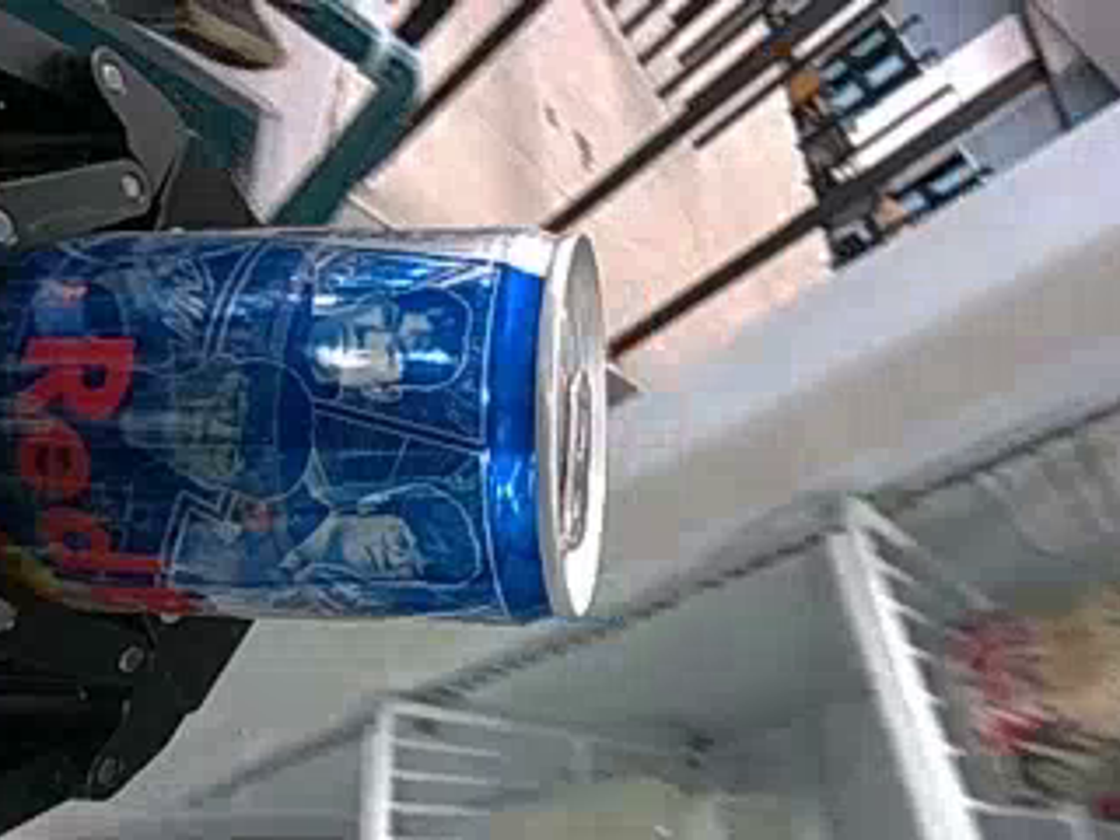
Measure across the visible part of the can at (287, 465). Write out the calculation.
Physical size ≈ 5.6 cm
Endpoints: (287, 229), (287, 614)
Size in the image = 614 − 229 = 385 px
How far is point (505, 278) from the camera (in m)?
0.099
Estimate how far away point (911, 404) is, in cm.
25.9
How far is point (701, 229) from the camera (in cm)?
236.5
